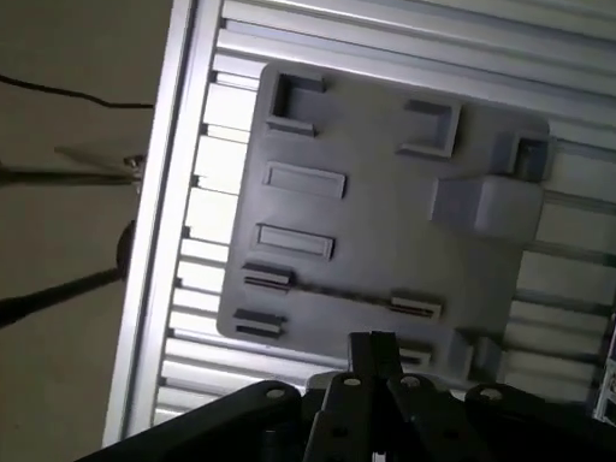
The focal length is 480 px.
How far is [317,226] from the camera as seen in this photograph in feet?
1.158

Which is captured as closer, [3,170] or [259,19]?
[259,19]

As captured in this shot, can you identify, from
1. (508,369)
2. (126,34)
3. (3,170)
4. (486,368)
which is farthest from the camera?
(126,34)

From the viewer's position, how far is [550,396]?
0.364m

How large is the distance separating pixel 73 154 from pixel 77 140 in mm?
36

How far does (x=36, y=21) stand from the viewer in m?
1.163

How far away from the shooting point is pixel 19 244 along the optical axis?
1205 mm

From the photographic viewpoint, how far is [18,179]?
517mm

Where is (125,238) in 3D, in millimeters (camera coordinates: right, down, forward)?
(-441, 19, 1176)

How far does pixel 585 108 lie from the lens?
343mm

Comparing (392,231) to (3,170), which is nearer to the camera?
(392,231)

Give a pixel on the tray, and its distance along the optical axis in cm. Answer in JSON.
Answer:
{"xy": [369, 220], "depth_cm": 35.1}

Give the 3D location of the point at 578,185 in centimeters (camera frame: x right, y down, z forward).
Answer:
(20.5, -3.4, 34.8)

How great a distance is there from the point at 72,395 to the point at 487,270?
1194mm

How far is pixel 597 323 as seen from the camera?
0.357 meters

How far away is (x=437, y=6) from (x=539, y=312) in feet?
0.801

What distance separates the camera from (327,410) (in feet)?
0.341

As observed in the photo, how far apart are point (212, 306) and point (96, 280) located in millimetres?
600
